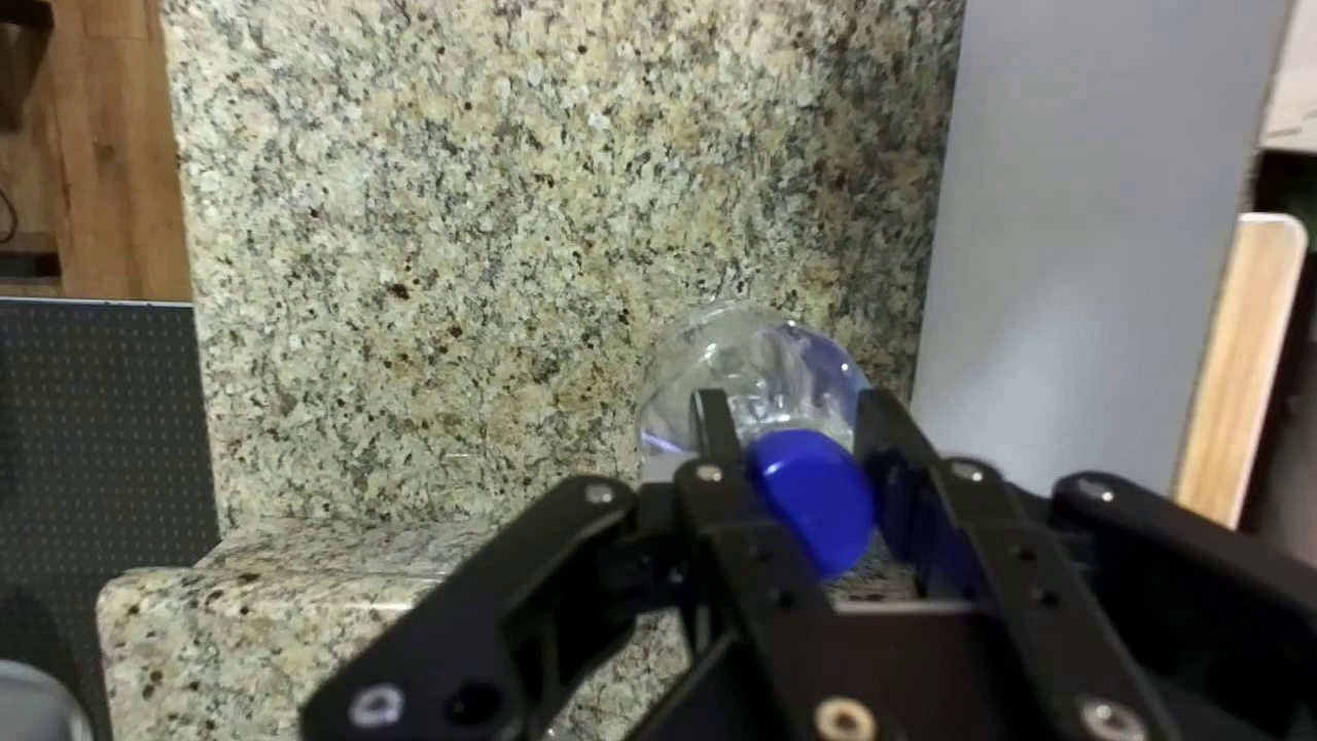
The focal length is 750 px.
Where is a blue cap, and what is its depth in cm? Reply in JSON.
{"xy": [821, 504], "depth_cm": 14.9}
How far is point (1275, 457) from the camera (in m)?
0.387
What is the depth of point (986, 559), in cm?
9.6
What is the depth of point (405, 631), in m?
0.090
